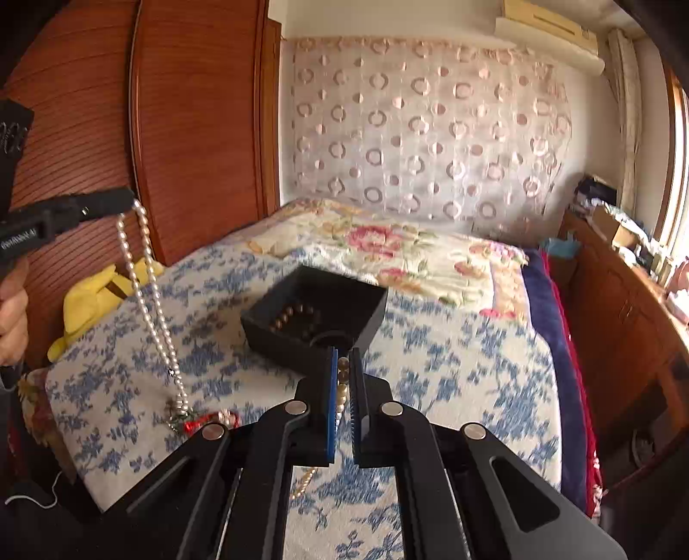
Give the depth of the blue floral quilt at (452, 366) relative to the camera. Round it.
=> Roughly 29 cm.
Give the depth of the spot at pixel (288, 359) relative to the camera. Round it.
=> Roughly 27 cm.
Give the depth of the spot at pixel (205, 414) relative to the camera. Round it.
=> Roughly 23 cm.
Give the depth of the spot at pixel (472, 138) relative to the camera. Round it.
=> Roughly 154 cm.
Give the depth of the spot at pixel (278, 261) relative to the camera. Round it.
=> Roughly 48 cm.
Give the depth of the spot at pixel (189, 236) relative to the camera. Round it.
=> Roughly 99 cm.
